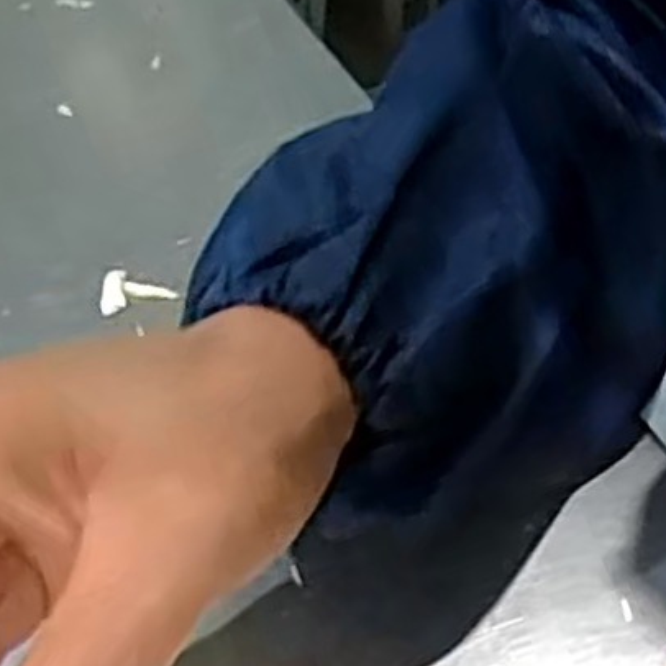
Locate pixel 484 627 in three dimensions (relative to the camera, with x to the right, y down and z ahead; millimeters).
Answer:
(39, 75, 302)

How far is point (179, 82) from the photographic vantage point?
0.472 m

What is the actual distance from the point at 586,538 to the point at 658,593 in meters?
0.024

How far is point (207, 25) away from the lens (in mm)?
501

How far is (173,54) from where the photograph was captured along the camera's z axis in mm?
487

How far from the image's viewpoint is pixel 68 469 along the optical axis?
0.202 meters

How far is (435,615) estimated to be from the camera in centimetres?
30.6

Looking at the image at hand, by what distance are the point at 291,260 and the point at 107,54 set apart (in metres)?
0.269

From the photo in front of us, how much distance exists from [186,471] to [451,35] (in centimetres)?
14.7

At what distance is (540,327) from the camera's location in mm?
259

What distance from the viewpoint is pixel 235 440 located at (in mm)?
208

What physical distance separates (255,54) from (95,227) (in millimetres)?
116

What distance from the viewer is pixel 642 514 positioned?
0.325 m

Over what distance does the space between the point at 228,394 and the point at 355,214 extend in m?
0.053

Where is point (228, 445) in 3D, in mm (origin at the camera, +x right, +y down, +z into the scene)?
(-18, 19, 207)

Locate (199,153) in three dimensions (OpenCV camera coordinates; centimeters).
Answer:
(-4.9, -6.6, 43.8)

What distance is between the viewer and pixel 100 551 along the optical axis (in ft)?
0.636
